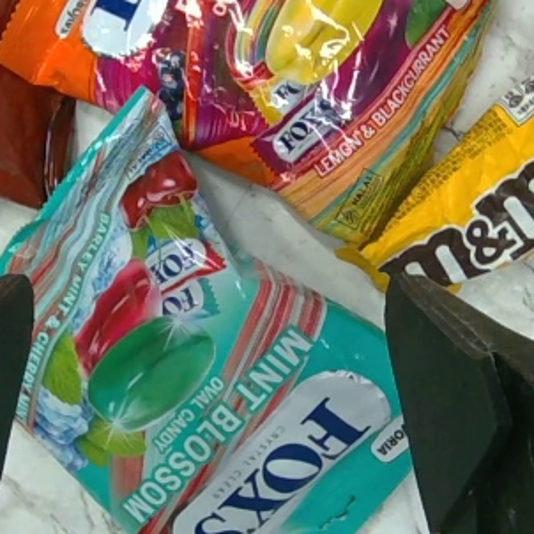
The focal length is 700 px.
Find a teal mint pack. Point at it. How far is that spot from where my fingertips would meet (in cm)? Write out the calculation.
Where the fingertips would meet: pixel (208, 286), depth ≈ 14.9 cm
Teal mint pack: pixel (214, 400), depth ≈ 23.4 cm
Forward = object depth - fingertip depth = 23.4 - 14.9 = 8.5 cm
Right of the fingertips ≈ -0.2 cm
Down from the fingertips ≈ 4.9 cm
Straight-line distance = sqrt(forward^2 + right^2 + down^2) = sqrt(8.5^2 + (-0.2)^2 + 4.9^2) = 9.8 cm
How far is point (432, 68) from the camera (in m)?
0.24
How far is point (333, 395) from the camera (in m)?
0.23
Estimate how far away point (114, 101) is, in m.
0.27
